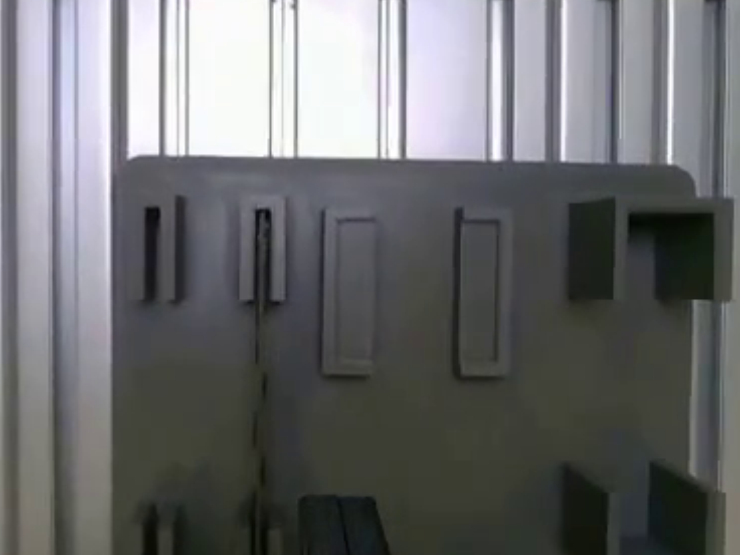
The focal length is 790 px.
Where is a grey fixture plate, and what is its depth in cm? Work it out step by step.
Pixel: (443, 387)
Edge pixels: (115, 369), (688, 384)
Span in the image = √((688 − 115)² + (384 − 369)²) = 573 px
Actual span ≈ 20.7 cm
Distance = focal length × actual span ÷ span in the image = 790 × 20.7 ÷ 573 = 28.5 cm
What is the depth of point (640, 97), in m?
0.289
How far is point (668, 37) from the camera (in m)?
0.291
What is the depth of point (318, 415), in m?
0.281
